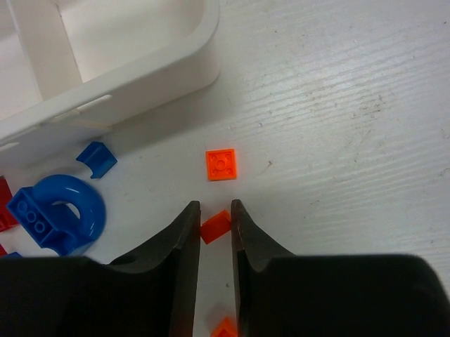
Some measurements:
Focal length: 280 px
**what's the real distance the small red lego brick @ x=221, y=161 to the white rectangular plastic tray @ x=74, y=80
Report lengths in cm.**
9.5

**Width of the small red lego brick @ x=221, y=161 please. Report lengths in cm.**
1.6

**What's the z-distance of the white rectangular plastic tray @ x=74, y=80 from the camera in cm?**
15.6

